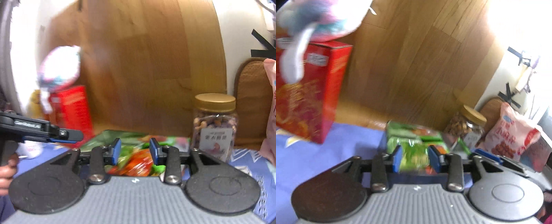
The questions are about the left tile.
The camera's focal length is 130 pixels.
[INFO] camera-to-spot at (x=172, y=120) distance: 331 mm.
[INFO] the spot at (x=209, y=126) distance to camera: 199 mm.
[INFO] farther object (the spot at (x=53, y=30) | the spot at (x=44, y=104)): The spot at (x=53, y=30).
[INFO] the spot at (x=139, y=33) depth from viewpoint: 272 mm.
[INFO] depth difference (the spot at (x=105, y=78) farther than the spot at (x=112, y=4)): 115 mm.
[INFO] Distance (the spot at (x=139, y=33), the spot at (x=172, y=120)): 238 mm.
